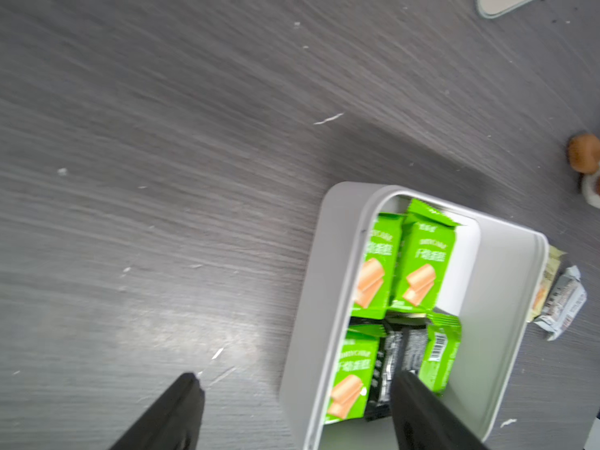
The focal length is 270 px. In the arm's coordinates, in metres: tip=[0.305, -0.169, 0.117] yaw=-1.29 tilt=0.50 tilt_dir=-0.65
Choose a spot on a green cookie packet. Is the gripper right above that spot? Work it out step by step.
Green cookie packet: pixel (361, 346)
Spot straight below the gripper: (228, 290)
Gap right in the image ≈ 0.085 m
Gap up in the image ≈ -0.039 m
Image right, in the arm's axes = (cos(yaw), sin(yaw)) = (cos(-1.29), sin(-1.29)) = (0.277, -0.961)
Image up, in the arm's axes = (-sin(yaw), cos(yaw)) = (0.961, 0.277)
Move = gap right · image right + gap up · image up = 0.085 · (0.277, -0.961) + (-0.039) · (0.961, 0.277) = (-0.014, -0.092) m
Target = tip + move = (0.305, -0.169) + (-0.014, -0.092) = (0.291, -0.261) m
Length of the move = √((-0.014)² + (-0.092)²) = 0.093 m
Lined up (within 0.02 m)? 0.093 ≥ 0.02, so no
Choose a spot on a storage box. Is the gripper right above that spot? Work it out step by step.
Storage box: pixel (499, 254)
Spot straight below the gripper: (228, 290)
Gap right in the image ≈ 0.241 m
Gap up in the image ≈ 0.008 m
Image right, in the arm's axes = (cos(yaw), sin(yaw)) = (cos(-1.29), sin(-1.29)) = (0.277, -0.961)
Image up, in the arm's axes = (-sin(yaw), cos(yaw)) = (0.961, 0.277)
Move = gap right · image right + gap up · image up = 0.241 · (0.277, -0.961) + 0.008 · (0.961, 0.277) = (0.074, -0.229) m
Target = tip + move = (0.305, -0.169) + (0.074, -0.229) = (0.379, -0.398) m
Length of the move = √(0.074² + (-0.229)²) = 0.241 m
Lined up (within 0.02 m)? 0.241 ≥ 0.02, so no
